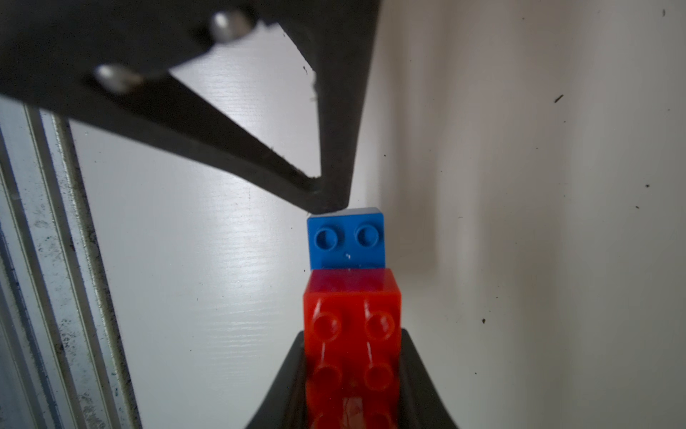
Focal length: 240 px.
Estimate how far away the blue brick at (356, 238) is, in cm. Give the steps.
True size ~ 2.9 cm
Edge pixels: (308, 240), (384, 238)
Size in the image = sqrt((384 - 308)**2 + (240 - 238)**2) = 76 px
Depth = focal length * true size / size in the image = 240 * 2.9 / 76 = 9.2 cm
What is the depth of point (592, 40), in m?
0.177
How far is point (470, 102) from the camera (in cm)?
18.1
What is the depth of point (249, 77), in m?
0.172
